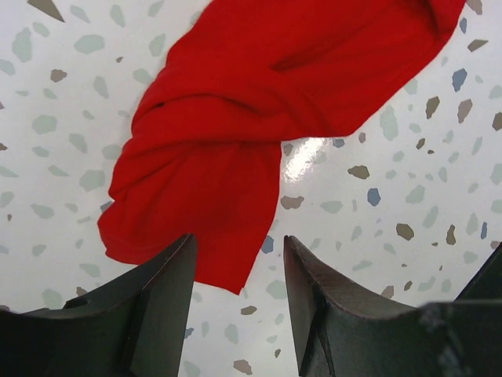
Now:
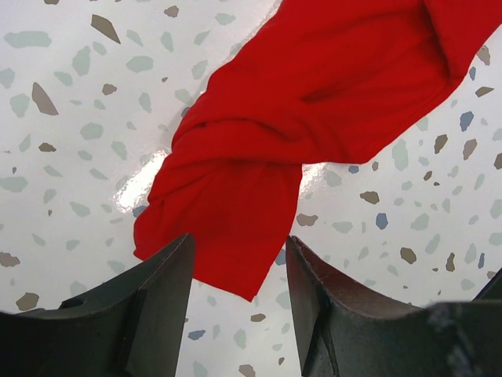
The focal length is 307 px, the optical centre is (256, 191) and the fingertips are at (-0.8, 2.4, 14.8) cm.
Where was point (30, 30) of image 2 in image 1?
out of view
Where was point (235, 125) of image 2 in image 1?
[196, 101]
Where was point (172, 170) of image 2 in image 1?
[131, 159]
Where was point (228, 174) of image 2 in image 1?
[196, 158]
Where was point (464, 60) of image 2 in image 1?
[453, 11]
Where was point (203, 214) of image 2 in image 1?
[174, 205]
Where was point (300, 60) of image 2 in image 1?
[267, 24]
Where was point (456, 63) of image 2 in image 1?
[445, 14]
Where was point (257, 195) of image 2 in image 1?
[233, 179]
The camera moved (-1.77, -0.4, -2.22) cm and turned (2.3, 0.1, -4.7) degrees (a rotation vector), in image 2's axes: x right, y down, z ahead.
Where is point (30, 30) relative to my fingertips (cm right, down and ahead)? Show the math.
Match in image 1: out of view, so can't triangulate
Depth ≈ 22.8 cm
Right of the camera ≈ -17.0 cm
Down from the camera ≈ -12.1 cm
Offset = (right, down, depth) − fingertips = (-17.0, -12.1, 22.8) − (-0.8, 2.4, 14.8) = (-16.2, -14.5, 8.0) cm
If I closed now, would that point be between the fingertips? no
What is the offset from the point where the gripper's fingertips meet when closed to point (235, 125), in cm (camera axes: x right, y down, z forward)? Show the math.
Match in image 1: (196, 101)
Lens distortion: small
With the camera's turn undone = (196, 101) rotated by (-2.3, -0.1, 4.7) degrees = (203, 110)
Parallax in x = 203 − 235 = -32 px
Pixels from centre = 203 − 256 = -53 px
Depth = (focal length × move right − pixels from centre × move ahead) / parallax = (307 × (-1.77) − (-53) × (-2.22)) / (-32) = (-543.39 − 117.66) / (-32) = -661.05 / (-32) = 20.7 cm
Right of the camera = (x − centre x) × depth / focal length = (235 − 256) × 20.7 / 307 = -1.4 cm
Down from the camera = (y − centre y) × depth / focal length = (125 − 191) × 20.7 / 307 = -4.5 cm
Offset = (right, down, depth) − fingertips = (-1.4, -4.5, 20.7) − (-0.8, 2.4, 14.8) = (-0.6, -6.9, 5.9) cm
If I closed now, would that point be between the fingertips? no
